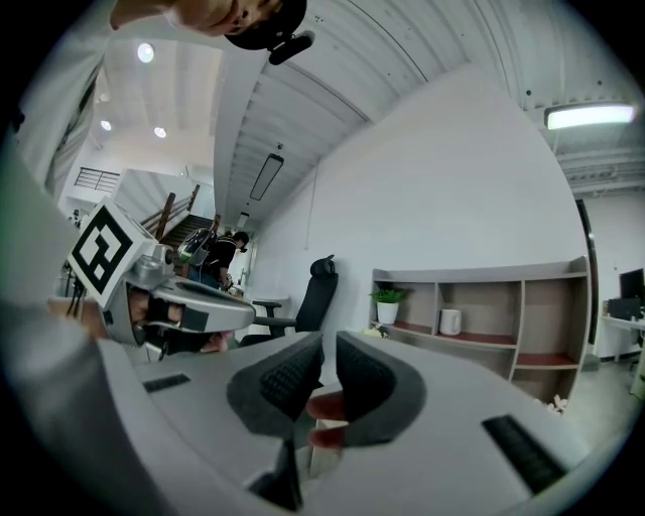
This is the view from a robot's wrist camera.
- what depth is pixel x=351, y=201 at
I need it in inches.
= 47.2
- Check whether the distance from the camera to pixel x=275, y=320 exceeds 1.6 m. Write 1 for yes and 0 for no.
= 0
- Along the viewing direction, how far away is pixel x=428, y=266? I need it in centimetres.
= 64.4
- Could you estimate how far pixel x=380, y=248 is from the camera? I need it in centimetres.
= 89.4
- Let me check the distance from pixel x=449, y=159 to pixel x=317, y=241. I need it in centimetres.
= 122.5
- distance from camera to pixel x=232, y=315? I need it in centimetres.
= 13.5
